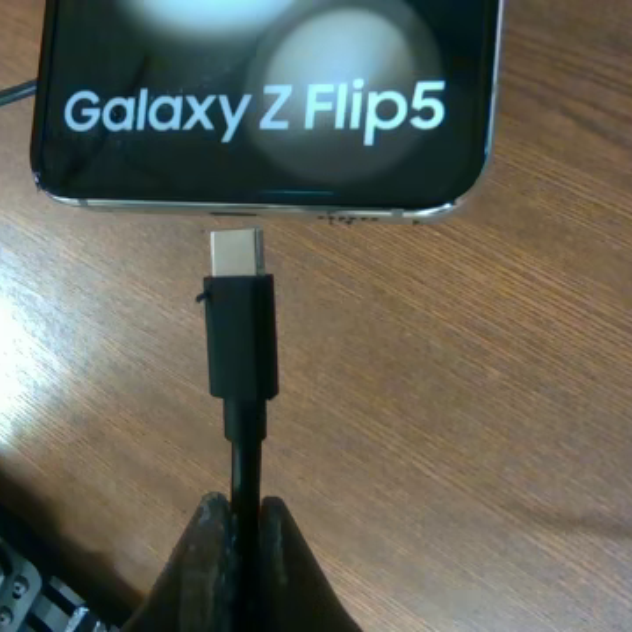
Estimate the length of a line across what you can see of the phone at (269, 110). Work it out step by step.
True span: about 6.4 cm
Opposite edges: (35, 110), (494, 110)
Span in pixels = 494 - 35 = 459 px
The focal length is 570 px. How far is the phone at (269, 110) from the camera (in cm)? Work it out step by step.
Depth = focal length * true span / span in pixels = 570 * 6.4 / 459 = 7.9 cm
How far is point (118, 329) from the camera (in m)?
0.327
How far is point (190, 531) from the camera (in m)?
0.078
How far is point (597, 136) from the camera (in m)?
0.261
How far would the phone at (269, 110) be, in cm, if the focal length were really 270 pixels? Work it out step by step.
Depth = focal length * true span / span in pixels = 270 * 6.4 / 459 = 3.8 cm
